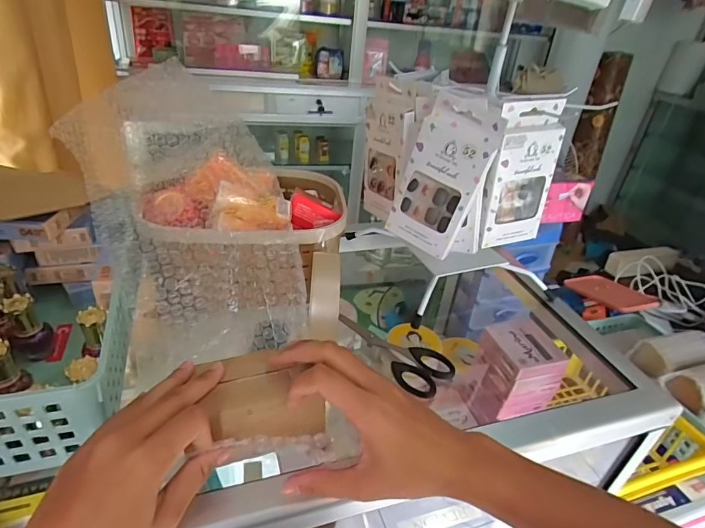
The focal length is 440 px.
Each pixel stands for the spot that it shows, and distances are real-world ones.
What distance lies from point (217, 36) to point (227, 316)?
1.79 meters

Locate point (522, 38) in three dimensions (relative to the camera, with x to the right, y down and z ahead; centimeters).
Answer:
(80.3, -106.9, 208.4)

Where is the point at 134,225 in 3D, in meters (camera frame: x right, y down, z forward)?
(-0.195, -0.034, 0.395)

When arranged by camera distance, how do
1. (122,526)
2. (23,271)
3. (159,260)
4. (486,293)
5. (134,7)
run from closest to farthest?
(122,526), (159,260), (23,271), (486,293), (134,7)

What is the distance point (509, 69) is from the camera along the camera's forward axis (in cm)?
227.4

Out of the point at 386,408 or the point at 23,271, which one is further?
the point at 23,271

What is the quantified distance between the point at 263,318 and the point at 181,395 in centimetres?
12.5

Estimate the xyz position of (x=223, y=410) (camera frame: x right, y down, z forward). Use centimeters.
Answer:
(-8.7, 9.9, 29.7)

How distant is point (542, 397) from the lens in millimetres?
547

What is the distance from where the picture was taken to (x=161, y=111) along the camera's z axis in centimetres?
157.2

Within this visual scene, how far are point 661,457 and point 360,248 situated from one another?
52.7 cm

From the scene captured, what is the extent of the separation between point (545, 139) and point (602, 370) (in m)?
0.25

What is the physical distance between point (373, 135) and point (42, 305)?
0.38 m

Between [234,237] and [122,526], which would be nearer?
[122,526]

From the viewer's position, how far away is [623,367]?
0.44 meters

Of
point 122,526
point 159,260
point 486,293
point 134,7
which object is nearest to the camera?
point 122,526

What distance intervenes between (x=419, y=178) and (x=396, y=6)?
1.74 meters

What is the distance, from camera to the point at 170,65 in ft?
5.50

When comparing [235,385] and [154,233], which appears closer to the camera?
[235,385]

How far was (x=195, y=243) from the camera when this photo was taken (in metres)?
0.39

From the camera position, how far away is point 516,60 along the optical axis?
2179 millimetres

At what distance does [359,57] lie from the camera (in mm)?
1760

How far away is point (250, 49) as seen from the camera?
1.85 meters
